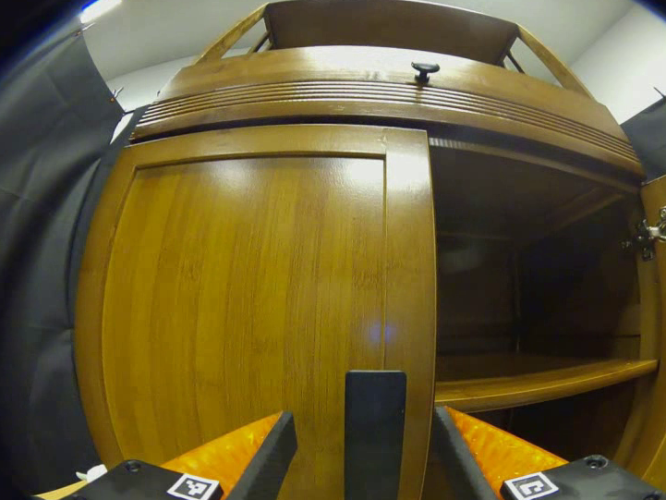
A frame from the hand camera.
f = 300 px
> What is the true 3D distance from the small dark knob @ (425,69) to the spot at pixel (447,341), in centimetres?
Around 49.9 cm, point to point.
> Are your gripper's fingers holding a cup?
No, they aren't.
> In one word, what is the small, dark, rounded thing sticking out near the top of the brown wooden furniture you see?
Knob
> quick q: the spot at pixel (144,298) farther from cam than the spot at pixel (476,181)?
no
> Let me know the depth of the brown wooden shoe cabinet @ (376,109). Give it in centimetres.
Somewhere near 22.2 cm.
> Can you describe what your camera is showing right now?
My gripper's orange fingers are in front of a brown wooden cabinet with its left door shut and its right side open, showing a shelf inside, with dark sheets hanging to the sides.
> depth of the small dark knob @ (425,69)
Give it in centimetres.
I'd estimate 22.2 cm.
